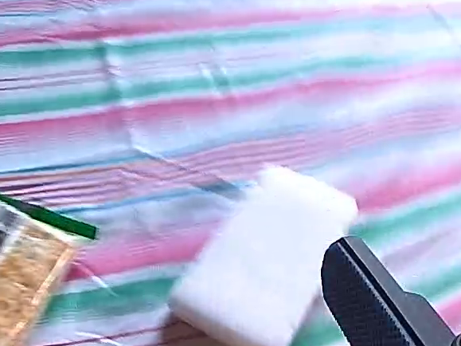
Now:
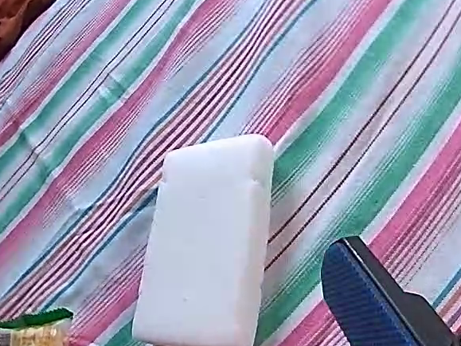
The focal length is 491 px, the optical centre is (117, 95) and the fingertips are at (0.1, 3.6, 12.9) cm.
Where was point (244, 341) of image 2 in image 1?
out of view
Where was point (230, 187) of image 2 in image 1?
[324, 226]
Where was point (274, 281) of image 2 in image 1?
[310, 316]
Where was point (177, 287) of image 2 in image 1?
[241, 276]
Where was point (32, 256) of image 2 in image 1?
[61, 156]
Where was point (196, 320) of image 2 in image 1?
[247, 315]
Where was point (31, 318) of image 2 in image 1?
[44, 214]
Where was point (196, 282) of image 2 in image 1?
[261, 282]
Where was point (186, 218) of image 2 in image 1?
[272, 224]
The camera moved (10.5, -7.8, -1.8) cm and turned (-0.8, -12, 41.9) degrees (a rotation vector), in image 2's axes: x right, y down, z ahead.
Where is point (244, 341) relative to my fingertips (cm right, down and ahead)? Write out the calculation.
In image 1: out of view, so can't triangulate
Depth ≈ 17.3 cm
Right of the camera ≈ 5.1 cm
Down from the camera ≈ 9.8 cm
Offset = (right, down, depth) - fingertips = (5.1, 9.8, 17.3) - (0.1, 3.6, 12.9) = (5.0, 6.2, 4.4) cm
Between the fingers? no
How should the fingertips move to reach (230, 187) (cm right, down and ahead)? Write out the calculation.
In image 1: (324, 226)
Lens distortion: too large to triangulate
Depth ≈ 21.0 cm
Right of the camera ≈ 5.0 cm
Down from the camera ≈ 4.1 cm
Offset = (right, down, depth) - fingertips = (5.0, 4.1, 21.0) - (0.1, 3.6, 12.9) = (4.9, 0.5, 8.1) cm
Between the fingers? no
